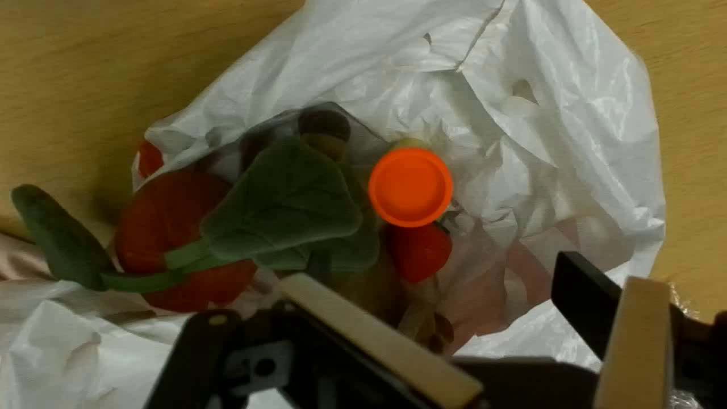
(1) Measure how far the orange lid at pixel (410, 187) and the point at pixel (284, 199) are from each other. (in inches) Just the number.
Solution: 3.3
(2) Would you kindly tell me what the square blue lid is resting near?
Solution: The lid is actually round and orange, and it is next to a red object and some green leaves.
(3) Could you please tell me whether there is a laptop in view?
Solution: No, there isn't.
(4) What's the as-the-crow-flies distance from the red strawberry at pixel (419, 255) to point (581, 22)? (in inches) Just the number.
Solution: 6.6
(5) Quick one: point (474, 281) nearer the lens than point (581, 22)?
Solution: no
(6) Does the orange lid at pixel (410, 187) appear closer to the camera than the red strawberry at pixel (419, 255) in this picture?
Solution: yes
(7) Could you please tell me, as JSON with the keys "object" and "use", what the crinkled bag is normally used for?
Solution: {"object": "bag", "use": "holding and carrying items"}
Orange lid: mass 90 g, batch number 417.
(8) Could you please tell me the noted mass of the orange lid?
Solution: 90 g
